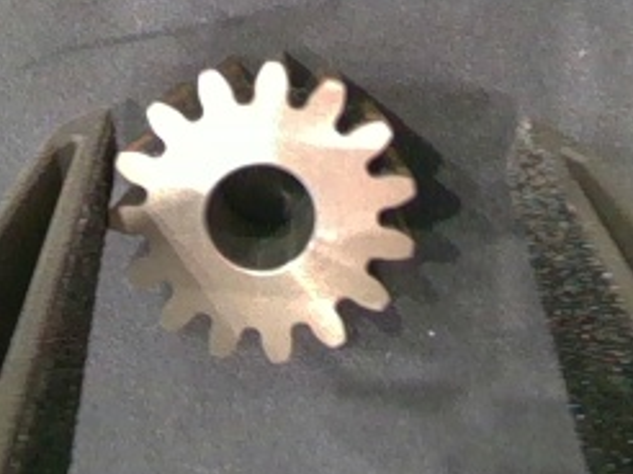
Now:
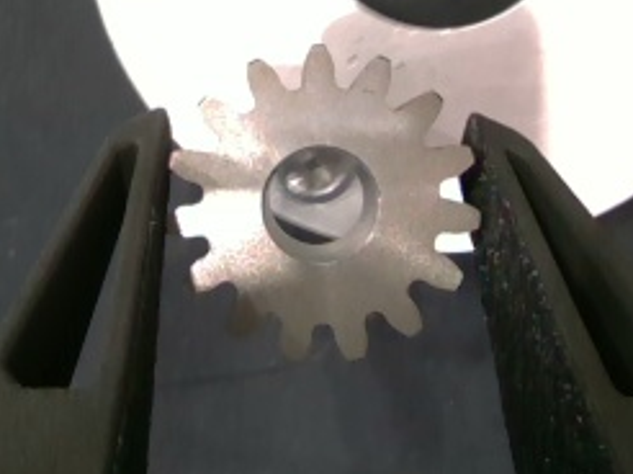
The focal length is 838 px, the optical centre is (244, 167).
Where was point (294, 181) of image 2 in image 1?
moved
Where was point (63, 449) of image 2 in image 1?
on the gripper
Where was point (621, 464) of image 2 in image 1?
on the gripper
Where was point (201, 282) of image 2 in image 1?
on the gripper
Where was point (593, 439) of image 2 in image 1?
on the gripper
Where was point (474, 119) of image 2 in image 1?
on the gripper
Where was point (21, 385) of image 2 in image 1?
on the gripper
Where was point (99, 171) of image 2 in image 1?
on the gripper
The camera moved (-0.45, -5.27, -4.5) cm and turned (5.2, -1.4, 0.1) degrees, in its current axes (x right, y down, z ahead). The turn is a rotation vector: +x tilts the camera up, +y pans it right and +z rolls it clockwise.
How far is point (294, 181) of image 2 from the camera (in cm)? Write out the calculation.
Match in image 1: it moved, so can't triangulate
Estimated depth ≈ 11.3 cm
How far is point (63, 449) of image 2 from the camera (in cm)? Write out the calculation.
Match in image 1: it moves with the camera, so can't triangulate
Estimated depth ≈ 7.1 cm
